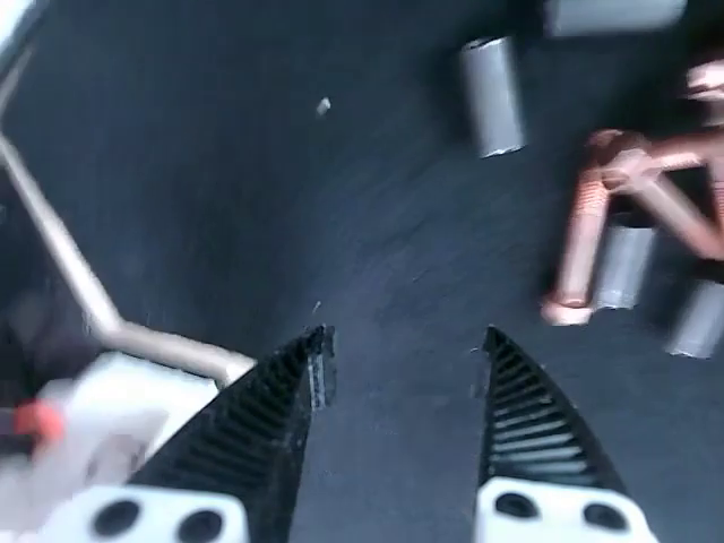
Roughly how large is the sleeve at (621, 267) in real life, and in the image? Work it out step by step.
True size: about 3.4 cm
Endpoints: (611, 307), (632, 226)
Size in pixels = sqrt((632 - 611)^2 + (307 - 226)^2) = 84 px
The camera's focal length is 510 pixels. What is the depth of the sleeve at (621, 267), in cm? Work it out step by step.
Distance = focal length * true size / size in pixels = 510 * 3.4 / 84 = 20.6 cm
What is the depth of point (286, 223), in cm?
20.9
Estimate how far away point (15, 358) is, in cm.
24.1
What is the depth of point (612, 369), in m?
0.230
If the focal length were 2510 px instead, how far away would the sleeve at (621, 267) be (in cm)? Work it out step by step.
Distance = focal length * true size / size in pixels = 2510 * 3.4 / 84 = 101.6 cm
